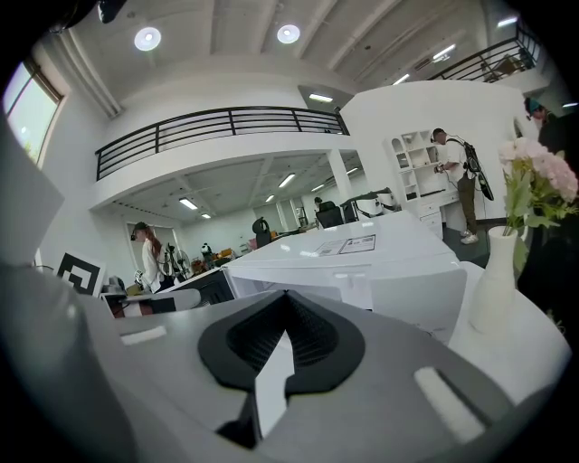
(1) Could you estimate how far the point at (189, 195) is from the camera? No need to be exact.
Solution: 3.1 metres
(2) From the camera's point of view, which is nearer: the point at (263, 118) or the point at (402, 162)?
Solution: The point at (402, 162)
(3) So is the point at (327, 155) further from the camera than 8 metres, would you say? Write 1 for yes and 0 for no.
Solution: 0
(4) how far apart the point at (263, 118) and the point at (251, 267)
No need to be exact.
Solution: 3.4 metres
(5) Need to know the nearer one: the point at (329, 153) or the point at (251, 267).
Solution: The point at (251, 267)
(6) Where along the depth axis is the point at (209, 118), counting from the camera? No need to be exact.
Solution: 2.1 metres
(7) Calculate the distance from the point at (329, 153) to the point at (189, 195). No need to be exact.
Solution: 3.7 metres
